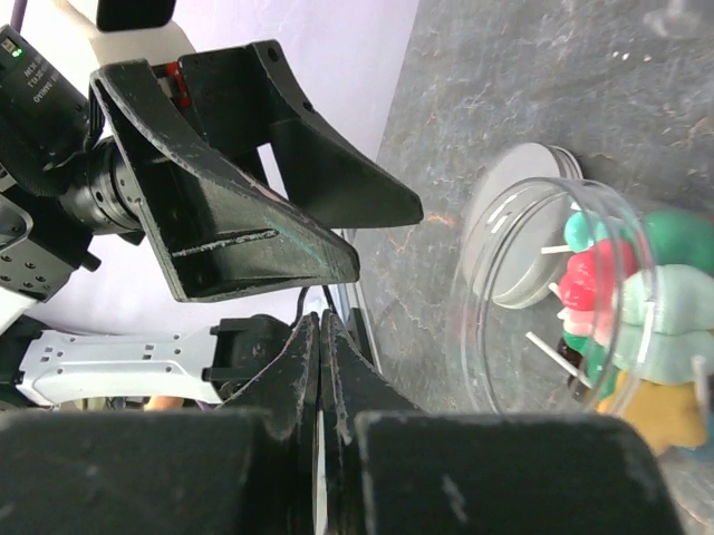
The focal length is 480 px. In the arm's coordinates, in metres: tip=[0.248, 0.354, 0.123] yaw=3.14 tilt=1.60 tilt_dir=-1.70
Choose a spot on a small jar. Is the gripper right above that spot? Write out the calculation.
Small jar: at (649, 333)
Going straight down, the gripper lands at: (579, 369)
Offset right in the image ≈ 0.041 m
Offset up in the image ≈ -0.020 m (as if seen from straight overhead; perspective puts the point's pixel above the landing spot)
Image right, in the arm's axes = (cos(yaw), sin(yaw)) = (cos(3.14), sin(3.14)) = (-1.000, 0.002)
Image up, in the arm's axes = (-sin(yaw), cos(yaw)) = (-0.002, -1.000)
Move = offset right · image right + offset up · image up = 0.041 · (-1.000, 0.002) + (-0.020) · (-0.002, -1.000) = (-0.041, 0.020) m
Goal = tip + move = (0.248, 0.354) + (-0.041, 0.020) = (0.207, 0.374) m
Distance to move = √((-0.041)² + 0.020²) = 0.046 m
Lined up (within 0.02 m)? 0.046 ≥ 0.02, so no
